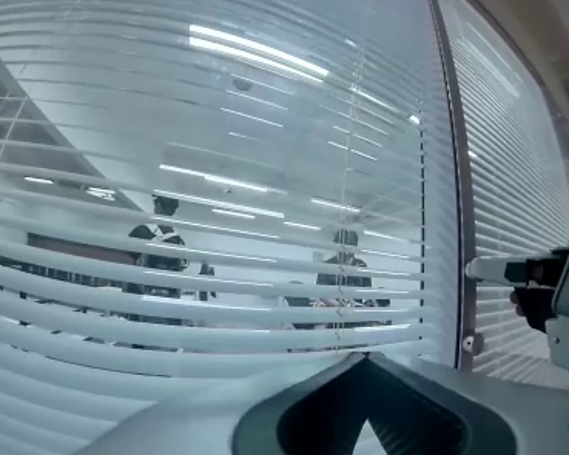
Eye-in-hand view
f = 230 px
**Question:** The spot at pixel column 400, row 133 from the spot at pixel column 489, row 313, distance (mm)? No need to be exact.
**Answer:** 298 millimetres

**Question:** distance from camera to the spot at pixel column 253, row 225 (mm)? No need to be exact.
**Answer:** 206 millimetres

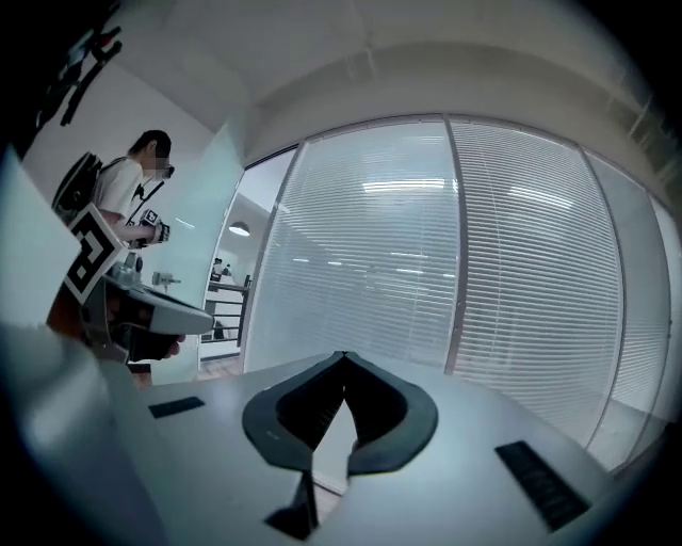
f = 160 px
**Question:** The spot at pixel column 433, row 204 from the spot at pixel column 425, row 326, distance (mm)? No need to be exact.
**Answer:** 528 millimetres

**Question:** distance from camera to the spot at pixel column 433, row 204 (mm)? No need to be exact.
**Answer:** 643 millimetres

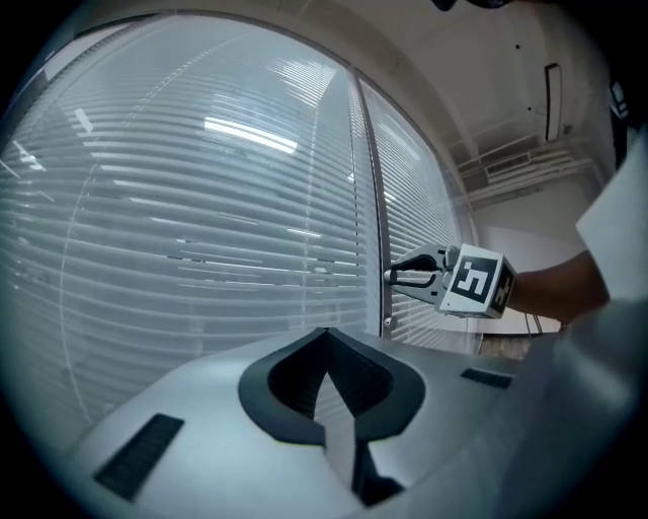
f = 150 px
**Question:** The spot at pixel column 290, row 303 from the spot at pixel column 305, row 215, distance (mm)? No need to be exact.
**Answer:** 140 millimetres

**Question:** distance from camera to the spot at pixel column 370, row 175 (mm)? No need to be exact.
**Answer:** 349 millimetres

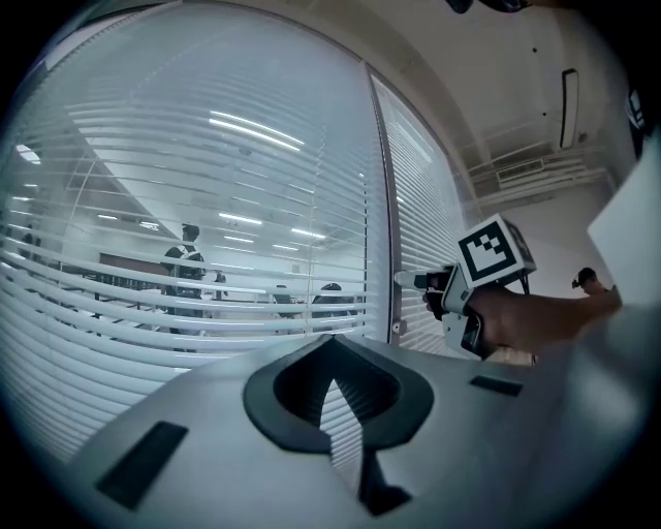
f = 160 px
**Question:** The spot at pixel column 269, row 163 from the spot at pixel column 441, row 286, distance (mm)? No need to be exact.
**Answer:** 294 millimetres

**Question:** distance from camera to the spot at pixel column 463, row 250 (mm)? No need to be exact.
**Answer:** 149 millimetres

